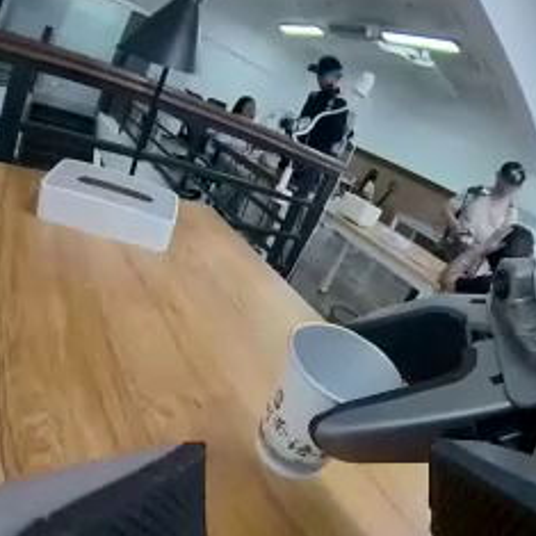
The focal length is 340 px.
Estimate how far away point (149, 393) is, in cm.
28.8
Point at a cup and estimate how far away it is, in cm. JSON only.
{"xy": [334, 368], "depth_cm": 23.1}
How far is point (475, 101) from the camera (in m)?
4.18
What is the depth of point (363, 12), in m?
4.16
